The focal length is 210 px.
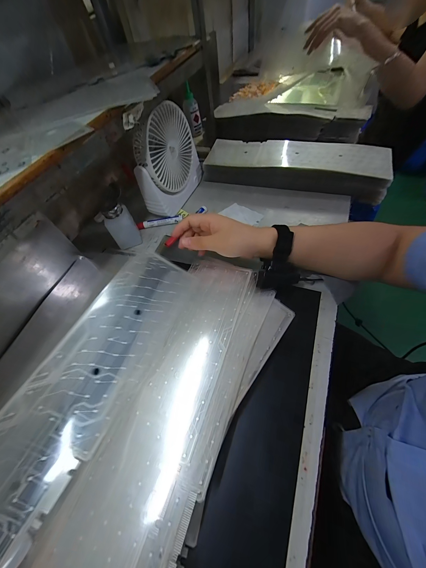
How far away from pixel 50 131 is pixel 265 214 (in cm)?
40.8

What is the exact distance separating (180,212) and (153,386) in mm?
431

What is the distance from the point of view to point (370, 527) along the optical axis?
325 millimetres

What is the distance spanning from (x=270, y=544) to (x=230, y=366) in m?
0.184

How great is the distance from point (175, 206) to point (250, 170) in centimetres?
20.8

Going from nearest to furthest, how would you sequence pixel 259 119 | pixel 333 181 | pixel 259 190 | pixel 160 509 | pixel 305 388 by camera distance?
1. pixel 160 509
2. pixel 305 388
3. pixel 333 181
4. pixel 259 190
5. pixel 259 119

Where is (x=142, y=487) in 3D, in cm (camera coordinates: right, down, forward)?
(-7.7, 22.3, 22.9)

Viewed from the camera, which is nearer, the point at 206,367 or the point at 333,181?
the point at 206,367

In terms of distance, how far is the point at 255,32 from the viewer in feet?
3.759

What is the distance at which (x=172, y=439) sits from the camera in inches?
9.72

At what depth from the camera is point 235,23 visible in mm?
1136

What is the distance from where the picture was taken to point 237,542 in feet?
0.756

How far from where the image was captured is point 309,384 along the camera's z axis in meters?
0.300

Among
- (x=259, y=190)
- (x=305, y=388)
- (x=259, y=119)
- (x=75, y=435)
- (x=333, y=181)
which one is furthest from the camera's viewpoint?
(x=259, y=119)

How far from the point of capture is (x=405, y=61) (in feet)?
1.893

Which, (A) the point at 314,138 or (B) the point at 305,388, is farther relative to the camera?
(A) the point at 314,138

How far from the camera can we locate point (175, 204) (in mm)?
527

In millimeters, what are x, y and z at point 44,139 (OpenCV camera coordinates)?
(-206, -175, 259)

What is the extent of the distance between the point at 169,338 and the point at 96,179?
568 mm

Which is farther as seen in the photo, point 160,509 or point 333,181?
point 333,181

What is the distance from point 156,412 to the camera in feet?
0.867

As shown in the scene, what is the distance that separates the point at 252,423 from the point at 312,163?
0.535 meters

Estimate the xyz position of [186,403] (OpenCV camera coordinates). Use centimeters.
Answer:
(-3.4, 15.1, 26.6)
